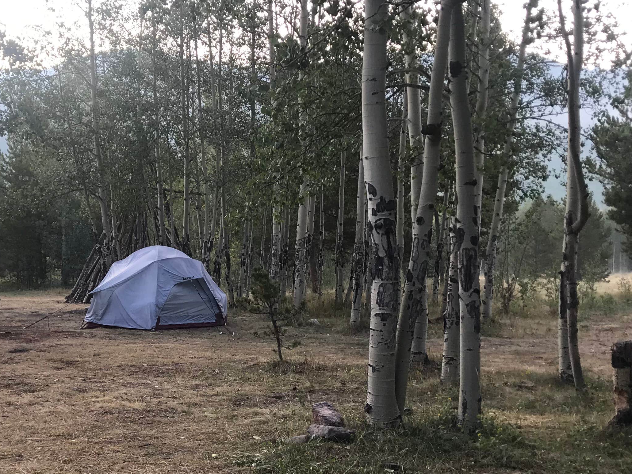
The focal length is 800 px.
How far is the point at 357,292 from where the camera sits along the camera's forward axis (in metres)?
18.0

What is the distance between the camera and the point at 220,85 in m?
22.7

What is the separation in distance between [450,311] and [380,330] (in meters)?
3.76

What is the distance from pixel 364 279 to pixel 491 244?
3293 millimetres

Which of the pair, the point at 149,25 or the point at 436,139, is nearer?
the point at 436,139

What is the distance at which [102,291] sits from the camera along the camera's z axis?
1830cm

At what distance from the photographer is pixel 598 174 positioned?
30808 millimetres

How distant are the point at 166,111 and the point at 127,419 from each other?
17.8 metres

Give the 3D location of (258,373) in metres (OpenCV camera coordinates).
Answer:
(-0.81, 1.92, 11.20)

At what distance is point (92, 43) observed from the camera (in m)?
24.7

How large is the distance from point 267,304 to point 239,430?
200 inches

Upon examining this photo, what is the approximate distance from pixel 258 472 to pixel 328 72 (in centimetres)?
398

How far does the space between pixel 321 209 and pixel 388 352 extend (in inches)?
354

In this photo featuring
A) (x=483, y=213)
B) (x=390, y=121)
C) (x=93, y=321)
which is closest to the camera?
(x=390, y=121)

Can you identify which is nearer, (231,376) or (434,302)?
(231,376)

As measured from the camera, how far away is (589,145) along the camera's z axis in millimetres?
29700

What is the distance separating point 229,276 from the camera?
80.3 ft

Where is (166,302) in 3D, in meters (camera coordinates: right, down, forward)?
(-3.39, 1.49, 17.98)

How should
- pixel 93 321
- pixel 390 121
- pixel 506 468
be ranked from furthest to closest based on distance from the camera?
pixel 93 321 → pixel 390 121 → pixel 506 468

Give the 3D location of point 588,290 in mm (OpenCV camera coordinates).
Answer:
(9354, 1923, 29642)

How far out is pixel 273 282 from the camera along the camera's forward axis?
1315 cm

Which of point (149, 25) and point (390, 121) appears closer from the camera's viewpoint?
point (390, 121)

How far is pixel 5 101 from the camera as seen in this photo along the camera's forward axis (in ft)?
56.1
